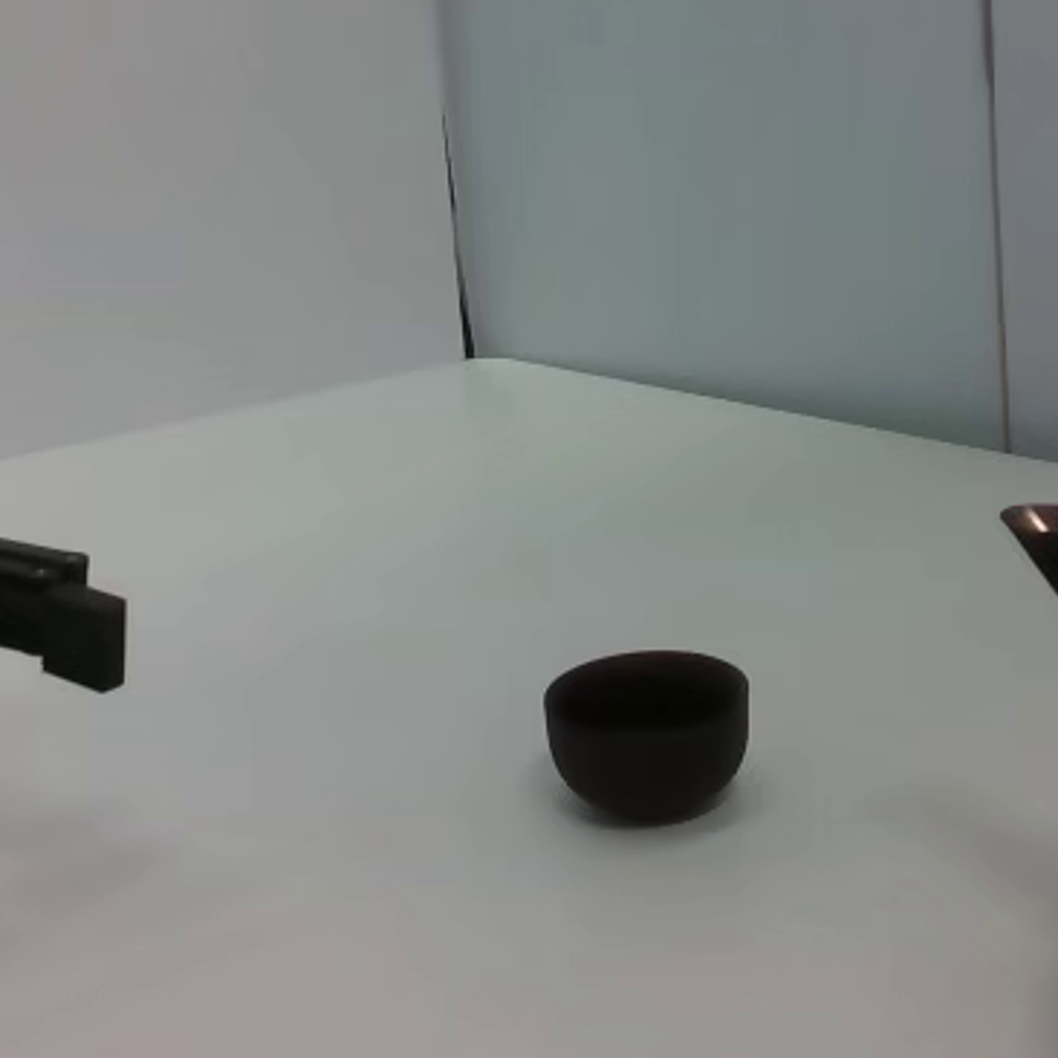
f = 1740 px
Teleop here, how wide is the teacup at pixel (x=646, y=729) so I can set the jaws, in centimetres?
about 4.9 cm

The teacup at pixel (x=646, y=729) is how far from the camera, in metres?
about 0.455 m

